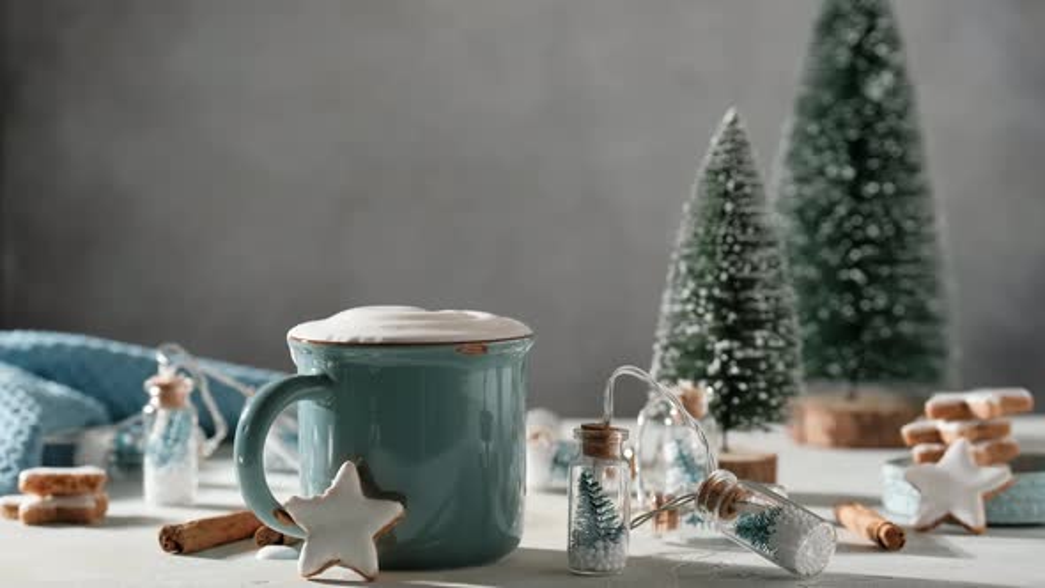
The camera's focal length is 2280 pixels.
<question>how far away is the star-shaped cookie located at (x=342, y=525) from the camera in this shot</question>
<answer>roughly 0.776 m</answer>
<question>Quick one: depth of the glass jar with cork lid located at (x=599, y=502)?</question>
<answer>roughly 0.796 m</answer>
<question>Looking at this photo, what's the depth of the small glass bottle located at (x=672, y=456)?</question>
<answer>roughly 0.920 m</answer>
<question>How much is the distance from the small glass bottle located at (x=672, y=456) to the tiny green tree figurine located at (x=728, y=294)?</question>
<answer>roughly 0.088 m</answer>
<question>The spot at pixel (x=813, y=408) is how far from the camera?</question>
<answer>roughly 1.111 m</answer>
<question>Compare the depth of the spot at pixel (x=831, y=177) and the teal ceramic mug located at (x=406, y=440). Which is farther?</question>
<answer>the spot at pixel (x=831, y=177)</answer>
<question>How far is the wooden tree base slice located at (x=852, y=420) from me, looking through this camera?</question>
<answer>roughly 1.101 m</answer>
<question>More than 2 m between the camera and the tiny green tree figurine located at (x=728, y=294)?</question>
<answer>no</answer>
